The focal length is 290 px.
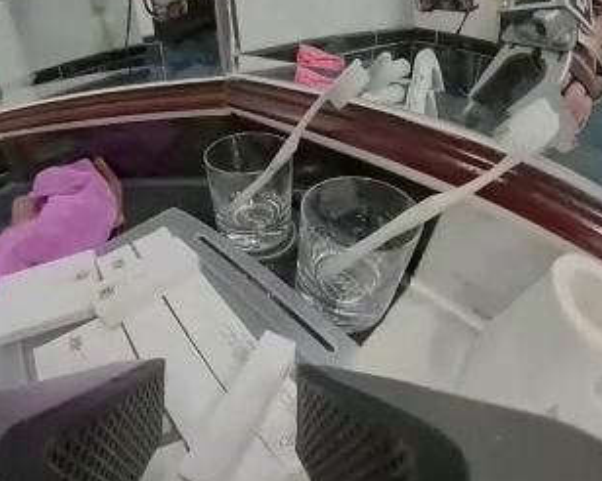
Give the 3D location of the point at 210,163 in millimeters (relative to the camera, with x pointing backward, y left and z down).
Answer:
(-244, 79, -68)

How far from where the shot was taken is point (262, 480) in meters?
0.111

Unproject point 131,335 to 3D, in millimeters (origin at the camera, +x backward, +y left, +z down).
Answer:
(-152, 97, 59)

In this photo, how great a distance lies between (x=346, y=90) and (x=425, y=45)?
151.1cm

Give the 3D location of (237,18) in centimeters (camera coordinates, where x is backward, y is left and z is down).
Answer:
(-52.8, 11.9, -48.3)

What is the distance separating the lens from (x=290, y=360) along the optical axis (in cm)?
15.2

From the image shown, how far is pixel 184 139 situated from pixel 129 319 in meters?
0.237

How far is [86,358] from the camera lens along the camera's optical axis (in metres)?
0.140

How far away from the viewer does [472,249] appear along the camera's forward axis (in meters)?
0.208

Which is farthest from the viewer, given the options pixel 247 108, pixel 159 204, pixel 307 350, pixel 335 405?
pixel 159 204

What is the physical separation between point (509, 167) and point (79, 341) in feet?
0.896

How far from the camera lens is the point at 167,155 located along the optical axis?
0.333 meters

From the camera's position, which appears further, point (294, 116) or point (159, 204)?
point (159, 204)

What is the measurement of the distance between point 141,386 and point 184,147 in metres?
0.303

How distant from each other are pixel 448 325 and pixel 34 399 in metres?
0.261

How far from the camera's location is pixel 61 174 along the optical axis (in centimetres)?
29.2

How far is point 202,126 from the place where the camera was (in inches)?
12.08

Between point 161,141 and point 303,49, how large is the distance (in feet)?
1.927

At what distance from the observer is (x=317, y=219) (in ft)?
0.696

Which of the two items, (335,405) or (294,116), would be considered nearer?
(335,405)

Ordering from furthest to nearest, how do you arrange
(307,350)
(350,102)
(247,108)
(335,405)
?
(247,108)
(350,102)
(307,350)
(335,405)

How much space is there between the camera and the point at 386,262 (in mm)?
193

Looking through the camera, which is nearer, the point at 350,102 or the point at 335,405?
the point at 335,405
